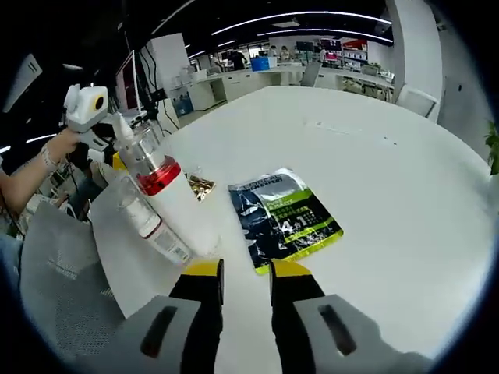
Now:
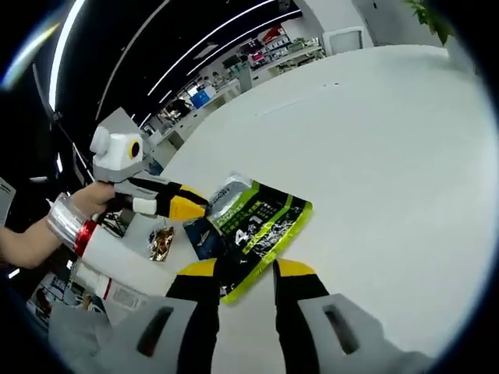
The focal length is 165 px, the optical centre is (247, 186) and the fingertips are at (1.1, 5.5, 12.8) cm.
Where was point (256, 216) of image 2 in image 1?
[302, 217]
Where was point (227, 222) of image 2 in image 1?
[276, 209]
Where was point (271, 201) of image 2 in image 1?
[316, 213]
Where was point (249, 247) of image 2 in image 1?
[290, 238]
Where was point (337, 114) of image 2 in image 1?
[385, 174]
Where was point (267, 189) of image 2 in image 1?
[316, 201]
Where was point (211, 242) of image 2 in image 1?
[257, 218]
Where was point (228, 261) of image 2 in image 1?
[271, 241]
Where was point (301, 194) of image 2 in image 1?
[338, 220]
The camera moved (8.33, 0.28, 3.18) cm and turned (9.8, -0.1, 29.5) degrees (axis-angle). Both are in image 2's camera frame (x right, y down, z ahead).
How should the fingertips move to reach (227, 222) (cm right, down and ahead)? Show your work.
Match in image 1: (276, 209)
Lens distortion: small
With the camera's turn undone = (276, 209) rotated by (-9.8, 0.1, -29.5) degrees = (292, 219)
Parallax in x = 292 − 227 = 65 px
Pixels from centre = 292 − 247 = 45 px
Depth = (focal length × move right − pixels from centre × move ahead) / parallax = (165 × 8.33 − 45 × 3.18) / 65 = (1374.45 − 143.1) / 65 = 1231.35 / 65 = 18.9 cm
Right of the camera = (x − centre x) × depth / focal length = (227 − 247) × 18.9 / 165 = -2.3 cm
Down from the camera = (y − centre y) × depth / focal length = (222 − 186) × 18.9 / 165 = 4.1 cm
From the fingertips = (right, down, depth) − fingertips = (-2.3, 4.1, 18.9) − (1.1, 5.5, 12.8) = (-3.4, -1.4, 6.1) cm
Between the fingers? no
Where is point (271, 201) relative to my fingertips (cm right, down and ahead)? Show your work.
Match in image 1: (316, 213)
Lens distortion: too large to triangulate
Estimated depth ≈ 17.1 cm
Right of the camera = (x − centre x) × depth / focal length = (271 − 247) × 17.1 / 165 = 2.5 cm
Down from the camera = (y − centre y) × depth / focal length = (201 − 186) × 17.1 / 165 = 1.6 cm
From the fingertips = (right, down, depth) − fingertips = (2.5, 1.6, 17.1) − (1.1, 5.5, 12.8) = (1.4, -3.9, 4.3) cm
Between the fingers? no
